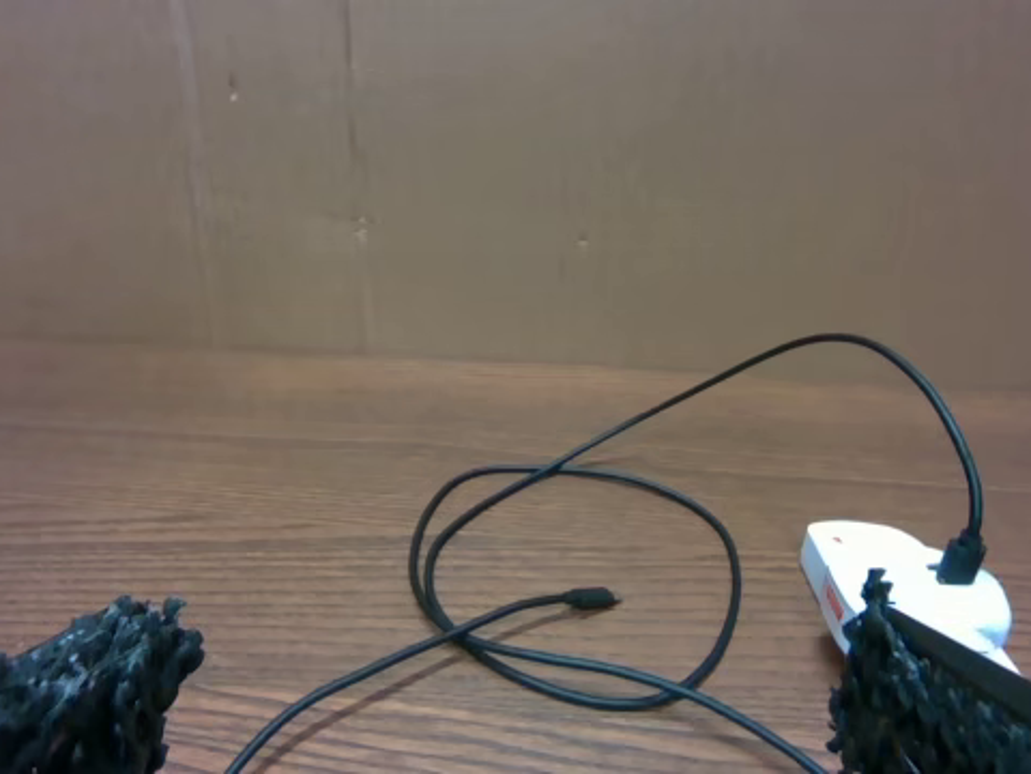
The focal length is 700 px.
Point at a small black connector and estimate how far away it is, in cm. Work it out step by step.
Location: (959, 568)
Edge pixels: (951, 584), (972, 535)
Apparent size = sqrt((972 - 951)**2 + (584 - 535)**2) = 53 px
True size ~ 2.3 cm
Distance from the camera = focal length * true size / apparent size = 700 * 2.3 / 53 = 30.4 cm
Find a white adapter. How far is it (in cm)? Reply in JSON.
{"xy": [849, 547], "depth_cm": 36.1}
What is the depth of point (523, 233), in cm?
59.7
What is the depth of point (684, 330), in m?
0.620
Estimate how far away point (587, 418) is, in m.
0.546
